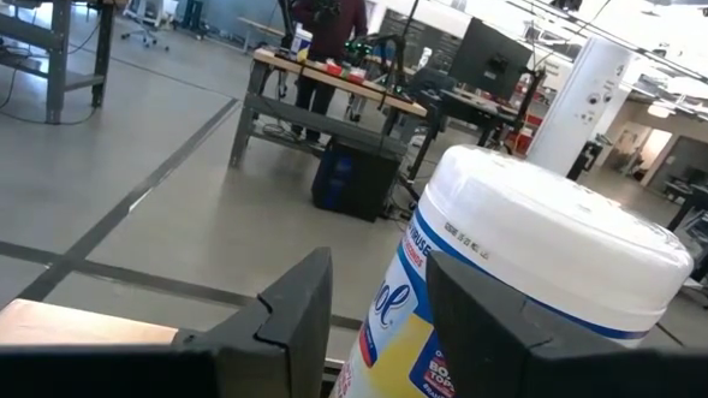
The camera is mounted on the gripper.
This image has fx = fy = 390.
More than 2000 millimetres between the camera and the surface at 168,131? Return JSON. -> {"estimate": true}
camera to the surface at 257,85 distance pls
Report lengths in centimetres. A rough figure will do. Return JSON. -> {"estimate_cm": 281}
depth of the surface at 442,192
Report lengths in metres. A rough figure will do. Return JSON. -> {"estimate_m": 0.16}
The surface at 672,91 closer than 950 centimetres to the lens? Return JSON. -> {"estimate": true}
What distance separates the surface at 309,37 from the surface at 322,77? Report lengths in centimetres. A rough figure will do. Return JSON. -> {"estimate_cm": 41}
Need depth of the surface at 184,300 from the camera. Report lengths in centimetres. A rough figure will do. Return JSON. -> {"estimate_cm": 158}
